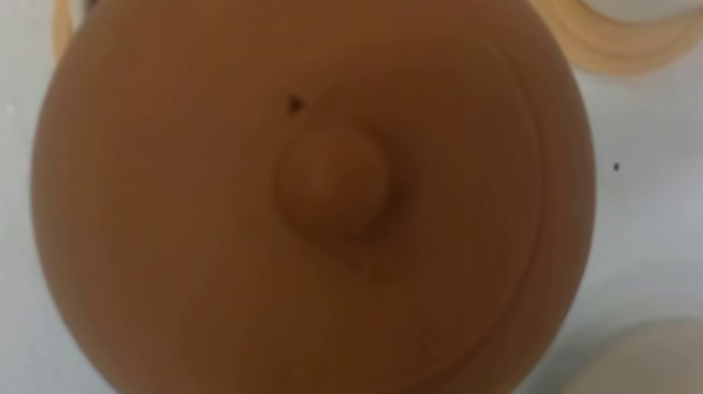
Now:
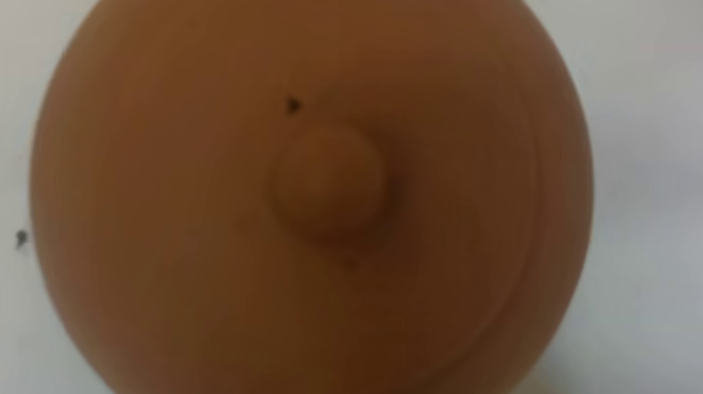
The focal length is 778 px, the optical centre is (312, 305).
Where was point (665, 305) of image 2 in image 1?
out of view
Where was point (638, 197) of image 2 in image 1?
out of view
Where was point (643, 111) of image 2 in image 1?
out of view
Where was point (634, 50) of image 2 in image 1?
out of view
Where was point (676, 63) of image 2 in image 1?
out of view
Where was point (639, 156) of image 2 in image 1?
out of view
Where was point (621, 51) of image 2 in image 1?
out of view
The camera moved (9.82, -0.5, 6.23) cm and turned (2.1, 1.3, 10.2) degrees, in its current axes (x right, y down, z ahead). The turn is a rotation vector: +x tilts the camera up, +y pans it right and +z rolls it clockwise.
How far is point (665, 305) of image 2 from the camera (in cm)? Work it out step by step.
Same point in image 1: out of view, so can't triangulate
Depth: about 26.6 cm
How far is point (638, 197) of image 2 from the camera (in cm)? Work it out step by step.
Same point in image 1: out of view, so can't triangulate
Depth: about 26.2 cm
